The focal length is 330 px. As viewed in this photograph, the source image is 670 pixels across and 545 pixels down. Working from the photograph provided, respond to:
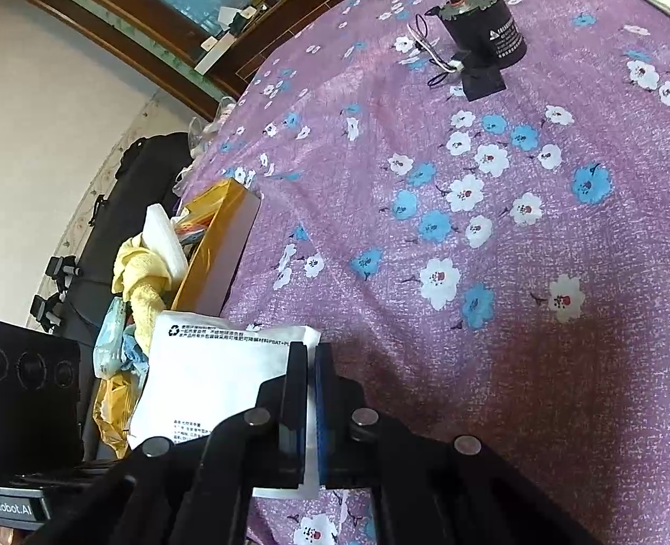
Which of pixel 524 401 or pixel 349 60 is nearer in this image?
pixel 524 401

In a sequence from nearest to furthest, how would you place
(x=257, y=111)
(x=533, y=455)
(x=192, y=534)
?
1. (x=192, y=534)
2. (x=533, y=455)
3. (x=257, y=111)

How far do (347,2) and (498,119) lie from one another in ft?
1.955

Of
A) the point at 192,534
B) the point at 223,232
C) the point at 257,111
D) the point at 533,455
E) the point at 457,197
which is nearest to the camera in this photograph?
the point at 192,534

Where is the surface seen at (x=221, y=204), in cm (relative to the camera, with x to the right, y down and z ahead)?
(-10.9, -6.5, 30.1)

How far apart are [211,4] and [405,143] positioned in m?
1.614

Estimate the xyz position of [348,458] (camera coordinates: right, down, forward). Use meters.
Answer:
(0.004, 0.046, 0.072)

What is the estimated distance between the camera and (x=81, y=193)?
3.916 ft

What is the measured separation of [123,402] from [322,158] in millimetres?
306

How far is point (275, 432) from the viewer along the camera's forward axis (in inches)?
3.14

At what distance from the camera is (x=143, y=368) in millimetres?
257

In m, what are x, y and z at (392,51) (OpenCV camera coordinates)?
(0.069, -0.243, 0.302)

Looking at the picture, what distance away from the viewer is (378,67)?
30.1 centimetres

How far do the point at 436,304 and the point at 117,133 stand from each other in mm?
1844

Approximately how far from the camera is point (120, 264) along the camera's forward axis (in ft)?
0.884

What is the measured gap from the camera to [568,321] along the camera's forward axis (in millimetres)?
111

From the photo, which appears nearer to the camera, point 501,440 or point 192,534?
point 192,534

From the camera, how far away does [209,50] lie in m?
1.155

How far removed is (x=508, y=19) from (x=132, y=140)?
181.5 centimetres

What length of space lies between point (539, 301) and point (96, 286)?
135.7 cm

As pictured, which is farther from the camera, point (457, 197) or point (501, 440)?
point (457, 197)

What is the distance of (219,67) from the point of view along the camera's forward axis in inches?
50.12

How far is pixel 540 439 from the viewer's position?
0.314 feet
